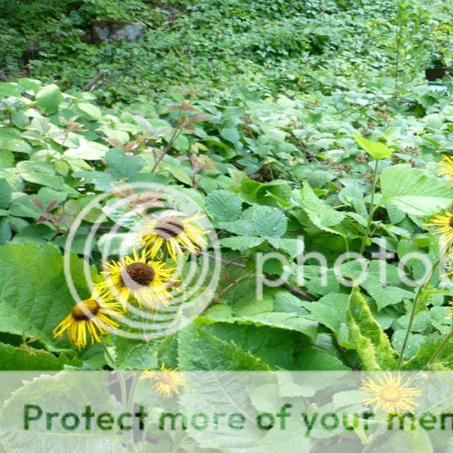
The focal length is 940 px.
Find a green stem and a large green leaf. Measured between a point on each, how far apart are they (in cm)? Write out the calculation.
Green stem: pixel (415, 307), depth ≈ 105.4 cm
Large green leaf: pixel (75, 448), depth ≈ 102.5 cm
Gap in the image plane ≈ 40.4 cm
Depth gap = 105.4 - 102.5 = 2.9 cm
Distance = sqrt(gap in the image plane^2 + depth gap^2) = sqrt(40.4^2 + 2.9^2) = 40.5 cm
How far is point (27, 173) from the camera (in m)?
1.409
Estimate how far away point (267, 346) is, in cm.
119.5
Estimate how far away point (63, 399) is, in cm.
104.5
